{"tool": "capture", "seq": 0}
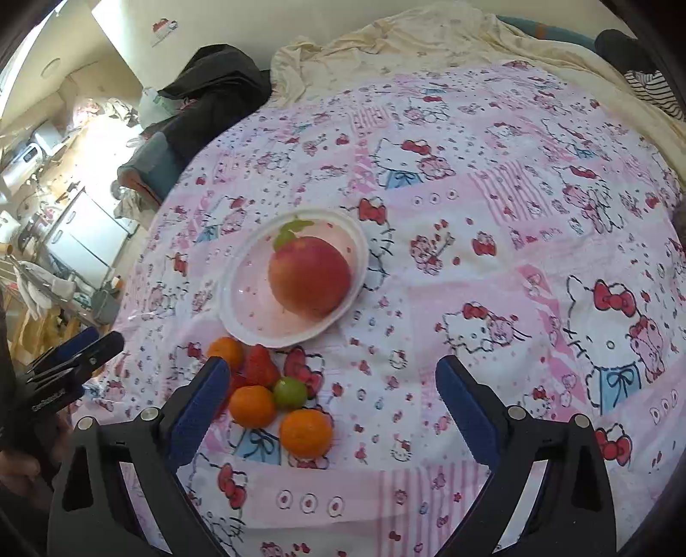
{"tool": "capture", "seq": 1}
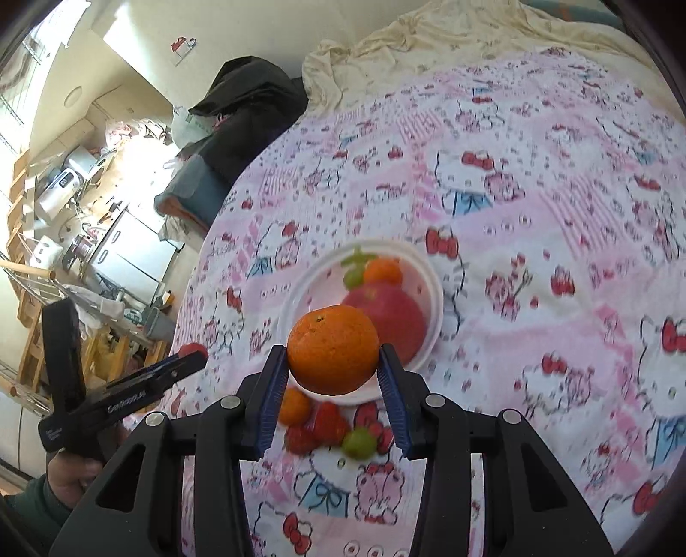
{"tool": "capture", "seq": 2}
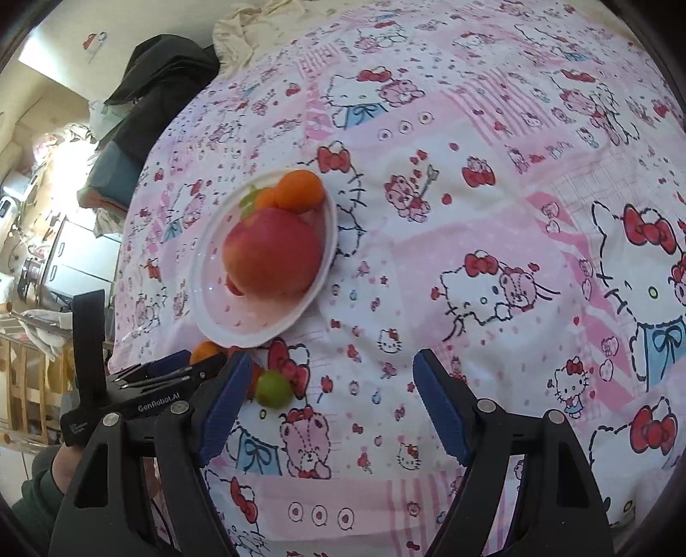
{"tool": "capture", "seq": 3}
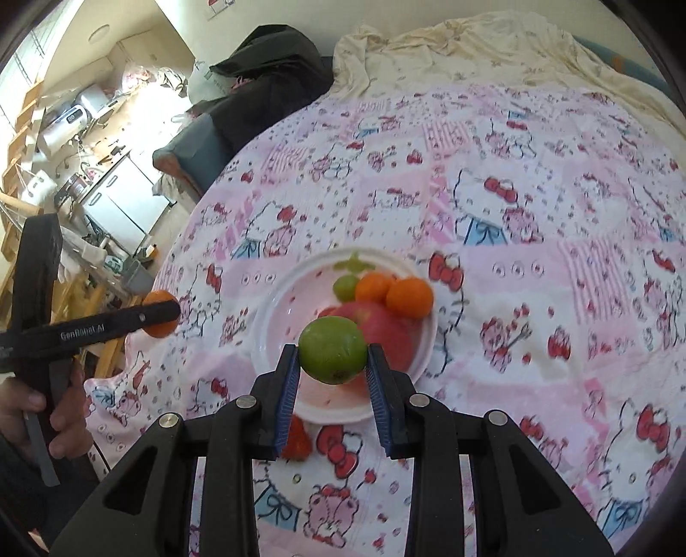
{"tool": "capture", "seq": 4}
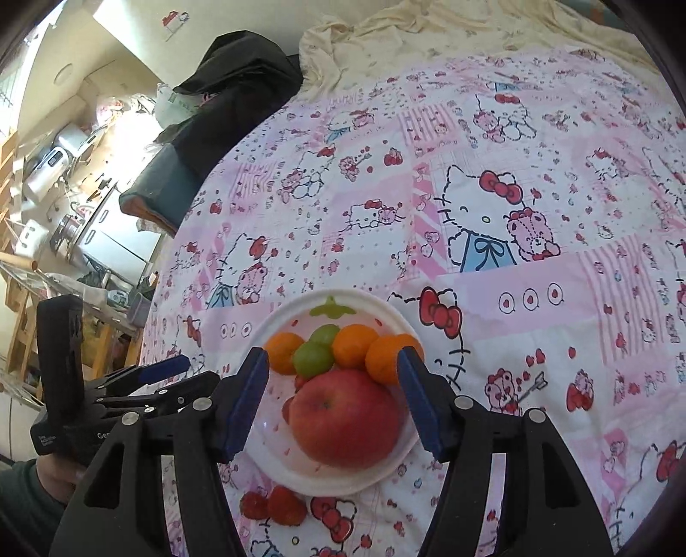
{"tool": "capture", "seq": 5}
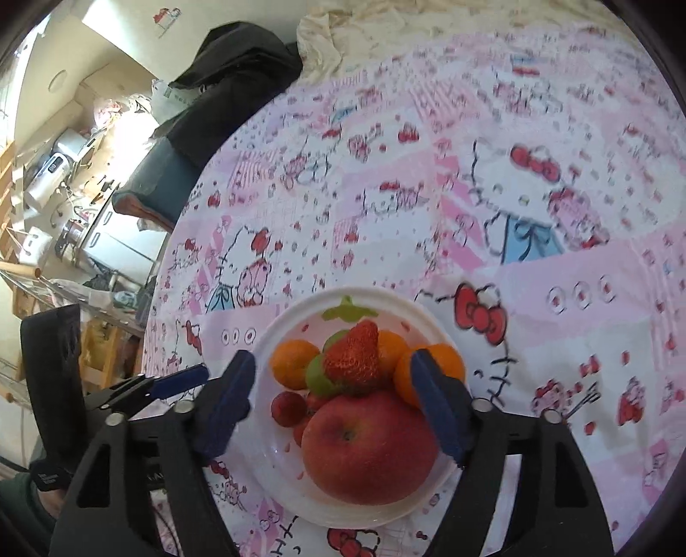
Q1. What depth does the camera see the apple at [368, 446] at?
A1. around 0.115 m

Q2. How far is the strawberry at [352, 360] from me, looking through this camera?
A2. around 0.142 m

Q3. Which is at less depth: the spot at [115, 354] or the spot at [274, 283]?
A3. the spot at [274, 283]

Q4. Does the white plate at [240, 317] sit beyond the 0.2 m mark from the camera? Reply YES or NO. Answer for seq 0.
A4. YES

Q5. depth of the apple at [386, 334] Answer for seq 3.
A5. around 0.201 m

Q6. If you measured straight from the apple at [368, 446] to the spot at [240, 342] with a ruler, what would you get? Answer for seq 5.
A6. around 0.195 m

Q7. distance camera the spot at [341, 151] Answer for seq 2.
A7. around 0.242 m

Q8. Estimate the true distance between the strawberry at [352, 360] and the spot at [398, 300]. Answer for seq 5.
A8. around 0.069 m

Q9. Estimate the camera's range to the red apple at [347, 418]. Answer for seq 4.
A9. around 0.153 m

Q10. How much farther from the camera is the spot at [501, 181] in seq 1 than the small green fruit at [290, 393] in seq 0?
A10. 0.048 m

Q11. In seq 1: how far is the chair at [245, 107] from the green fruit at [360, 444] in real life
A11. around 1.188 m

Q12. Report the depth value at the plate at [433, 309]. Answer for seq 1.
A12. around 0.243 m

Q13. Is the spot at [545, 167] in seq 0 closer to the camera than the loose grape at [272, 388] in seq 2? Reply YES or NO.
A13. NO

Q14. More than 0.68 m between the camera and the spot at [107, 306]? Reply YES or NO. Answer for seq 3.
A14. YES

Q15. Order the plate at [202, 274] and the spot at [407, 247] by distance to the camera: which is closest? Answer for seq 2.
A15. the spot at [407, 247]

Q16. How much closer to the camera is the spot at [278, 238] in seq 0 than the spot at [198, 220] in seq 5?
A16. 0.056 m

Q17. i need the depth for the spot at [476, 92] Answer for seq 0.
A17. around 0.412 m

